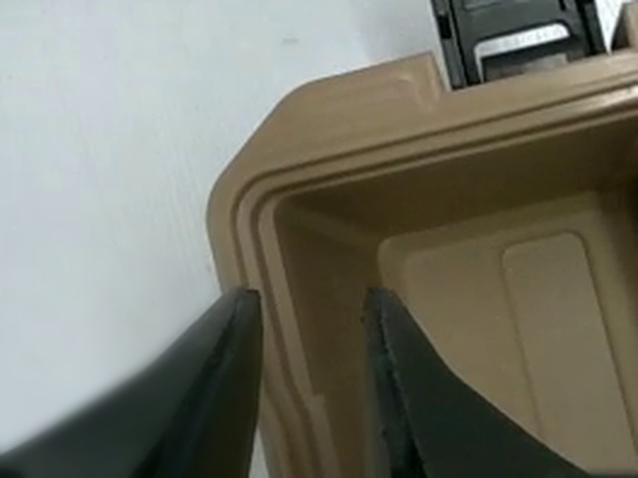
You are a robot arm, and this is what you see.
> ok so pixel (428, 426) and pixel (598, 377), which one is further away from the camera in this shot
Pixel (598, 377).
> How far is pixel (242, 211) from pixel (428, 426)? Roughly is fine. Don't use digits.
Seventeen centimetres.
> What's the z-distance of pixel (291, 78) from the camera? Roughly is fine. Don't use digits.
Forty-four centimetres.
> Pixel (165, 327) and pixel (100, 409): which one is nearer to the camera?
Pixel (100, 409).
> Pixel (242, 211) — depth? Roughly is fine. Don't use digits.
Twenty-six centimetres.
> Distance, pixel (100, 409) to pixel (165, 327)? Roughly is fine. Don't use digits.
Thirty-five centimetres.
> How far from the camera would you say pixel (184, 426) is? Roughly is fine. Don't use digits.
Nine centimetres.
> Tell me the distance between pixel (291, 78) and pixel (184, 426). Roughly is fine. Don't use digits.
Thirty-five centimetres.
